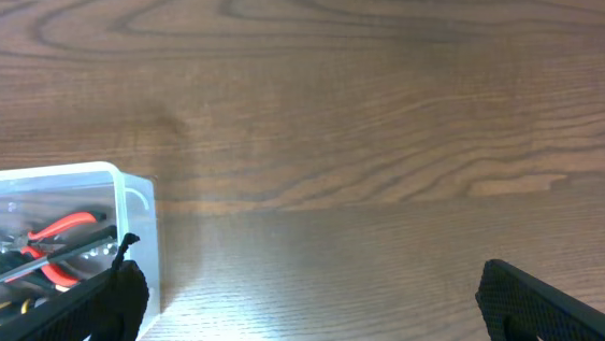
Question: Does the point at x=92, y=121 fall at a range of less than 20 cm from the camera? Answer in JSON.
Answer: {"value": false}

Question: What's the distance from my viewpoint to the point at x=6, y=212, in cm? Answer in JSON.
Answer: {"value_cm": 41.9}

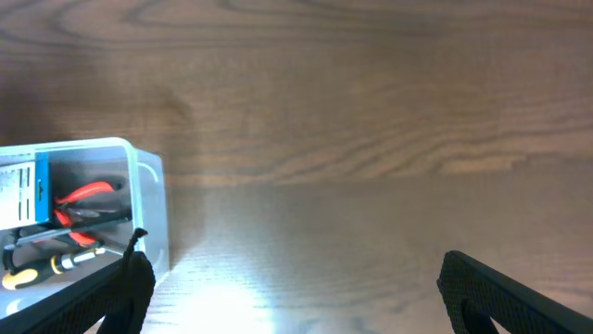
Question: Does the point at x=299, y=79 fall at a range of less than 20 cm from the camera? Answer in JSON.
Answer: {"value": false}

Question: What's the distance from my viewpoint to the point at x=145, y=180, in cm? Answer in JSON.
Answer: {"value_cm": 38.8}

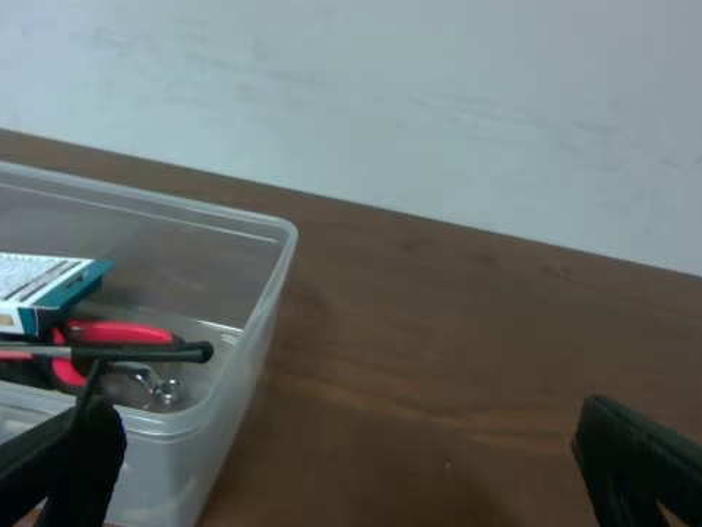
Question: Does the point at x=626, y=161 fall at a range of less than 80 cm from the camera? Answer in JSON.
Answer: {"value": true}

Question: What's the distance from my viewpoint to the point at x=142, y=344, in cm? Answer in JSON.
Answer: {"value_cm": 29.7}

